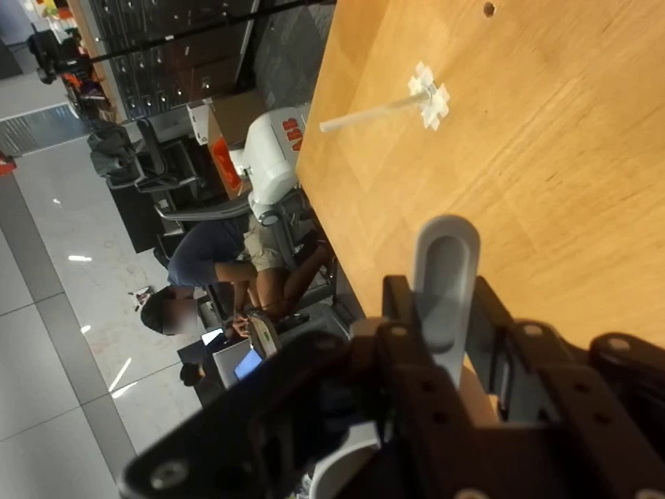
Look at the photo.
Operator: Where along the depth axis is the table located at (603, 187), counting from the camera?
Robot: 11.2 in
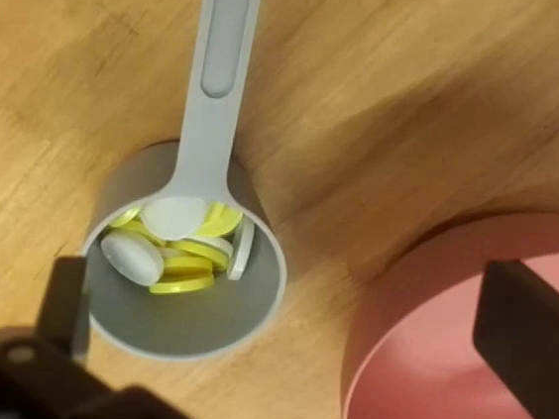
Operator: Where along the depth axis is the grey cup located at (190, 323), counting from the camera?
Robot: 12.8 in
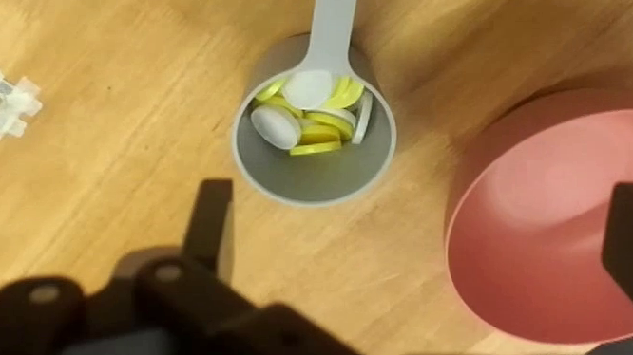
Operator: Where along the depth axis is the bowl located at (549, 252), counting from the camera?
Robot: 18.6 in
